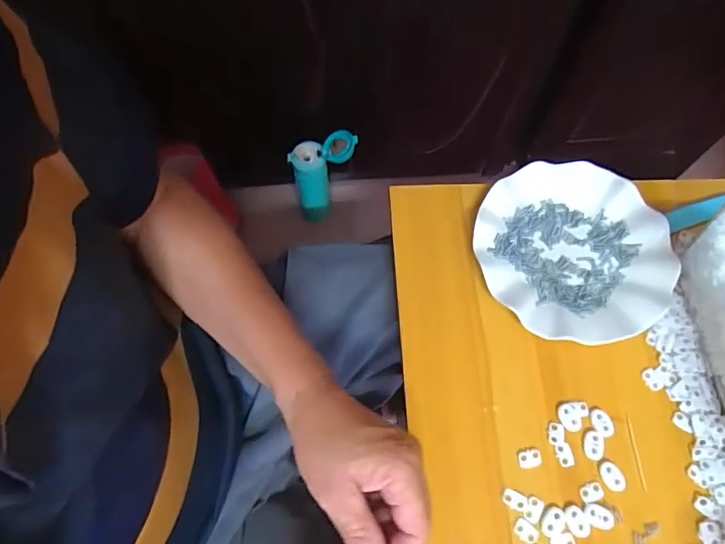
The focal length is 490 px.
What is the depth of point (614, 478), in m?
0.395
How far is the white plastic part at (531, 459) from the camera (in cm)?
40.3
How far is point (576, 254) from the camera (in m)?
0.456
